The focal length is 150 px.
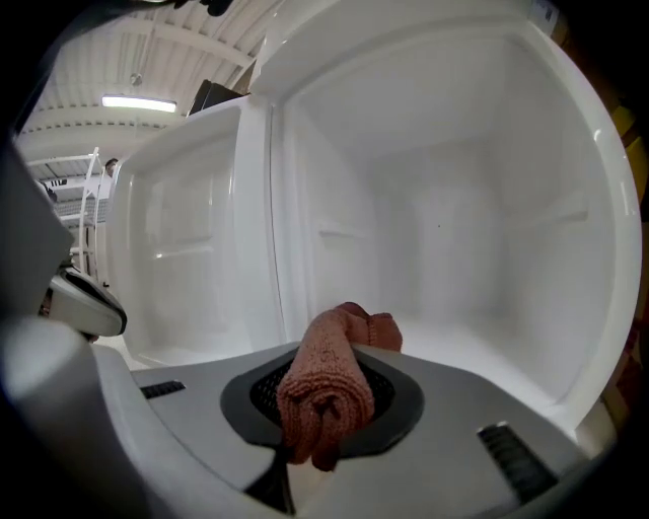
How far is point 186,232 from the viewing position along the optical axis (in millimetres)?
156

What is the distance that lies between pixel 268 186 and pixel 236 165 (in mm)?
43

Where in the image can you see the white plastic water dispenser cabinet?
[487,233]

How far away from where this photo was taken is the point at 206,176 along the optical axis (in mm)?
152

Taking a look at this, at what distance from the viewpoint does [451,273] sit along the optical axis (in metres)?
0.182

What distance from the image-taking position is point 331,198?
6.46 inches

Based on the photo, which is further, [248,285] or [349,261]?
[349,261]

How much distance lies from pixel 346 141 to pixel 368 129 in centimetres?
3.7

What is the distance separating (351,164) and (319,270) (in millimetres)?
174

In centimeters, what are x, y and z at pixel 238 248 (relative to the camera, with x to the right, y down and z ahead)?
(-7.8, -0.9, 12.5)

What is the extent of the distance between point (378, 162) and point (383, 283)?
0.203 meters

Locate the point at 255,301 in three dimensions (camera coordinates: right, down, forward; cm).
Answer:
(-6.3, 3.7, 12.5)

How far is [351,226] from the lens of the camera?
0.194m

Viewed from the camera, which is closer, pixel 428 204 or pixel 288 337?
pixel 288 337

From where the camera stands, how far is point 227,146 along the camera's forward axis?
148 millimetres

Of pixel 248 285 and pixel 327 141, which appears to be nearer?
pixel 248 285

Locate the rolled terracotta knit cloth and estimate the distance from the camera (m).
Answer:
[327,386], 0.047 m

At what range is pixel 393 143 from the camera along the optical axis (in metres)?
0.196

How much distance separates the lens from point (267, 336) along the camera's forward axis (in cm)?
12.8
